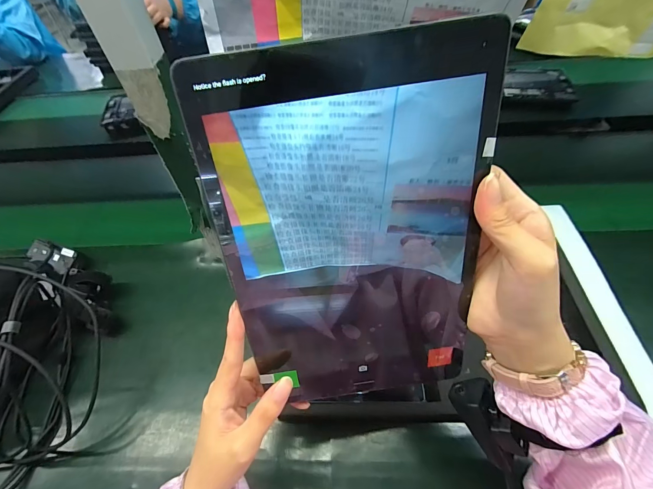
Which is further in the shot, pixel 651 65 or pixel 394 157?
pixel 651 65

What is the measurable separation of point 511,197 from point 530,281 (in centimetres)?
5.7

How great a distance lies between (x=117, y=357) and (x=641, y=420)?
582 mm

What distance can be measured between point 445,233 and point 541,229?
0.181 feet

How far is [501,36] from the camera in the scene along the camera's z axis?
0.16m

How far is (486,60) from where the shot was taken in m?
0.17

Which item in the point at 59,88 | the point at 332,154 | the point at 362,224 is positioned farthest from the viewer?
the point at 59,88

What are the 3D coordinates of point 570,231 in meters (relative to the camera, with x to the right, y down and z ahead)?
(0.402, -0.020, 0.544)

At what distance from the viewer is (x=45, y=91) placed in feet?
3.40

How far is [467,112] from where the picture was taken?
0.18m

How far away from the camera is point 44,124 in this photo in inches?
41.54

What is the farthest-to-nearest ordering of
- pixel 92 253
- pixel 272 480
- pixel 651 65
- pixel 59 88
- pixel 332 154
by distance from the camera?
1. pixel 59 88
2. pixel 651 65
3. pixel 92 253
4. pixel 272 480
5. pixel 332 154

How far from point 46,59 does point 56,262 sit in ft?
3.87

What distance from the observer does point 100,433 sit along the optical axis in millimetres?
390

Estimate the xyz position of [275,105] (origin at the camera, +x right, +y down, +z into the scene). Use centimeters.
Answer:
(-2.7, -7.2, 16.4)

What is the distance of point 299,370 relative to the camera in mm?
449

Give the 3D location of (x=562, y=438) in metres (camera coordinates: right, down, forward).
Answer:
(0.156, 0.129, 0.213)

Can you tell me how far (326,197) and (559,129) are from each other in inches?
30.56

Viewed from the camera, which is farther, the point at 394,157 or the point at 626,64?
the point at 626,64

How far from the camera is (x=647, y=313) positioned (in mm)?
509

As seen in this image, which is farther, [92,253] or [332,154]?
[92,253]

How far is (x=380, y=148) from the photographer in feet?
0.59

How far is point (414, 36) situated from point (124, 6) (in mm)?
269
